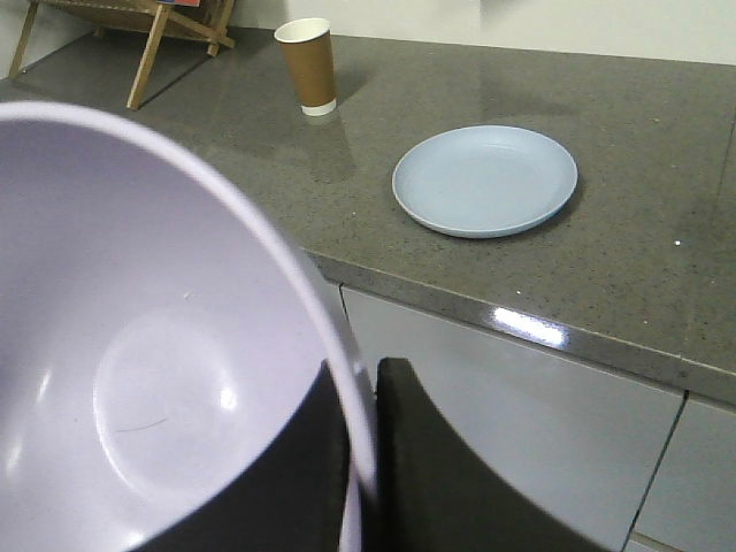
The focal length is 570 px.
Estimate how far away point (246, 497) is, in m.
0.07
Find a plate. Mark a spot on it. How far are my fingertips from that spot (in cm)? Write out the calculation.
Where the fingertips would meet: at (365, 399), depth ≈ 12.0 cm
Plate: at (474, 181), depth ≈ 74.5 cm
Ahead = object depth − fingertip depth = 74.5 − 12.0 = 62.5 cm
Right of the fingertips ≈ 14.3 cm
Down from the fingertips ≈ -12.9 cm
Distance = √(ahead² + right² + down²) = √(62.5² + 14.3² + (-12.9)²) = 65.4 cm
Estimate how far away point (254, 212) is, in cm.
10.5
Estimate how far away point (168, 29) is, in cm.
114.9
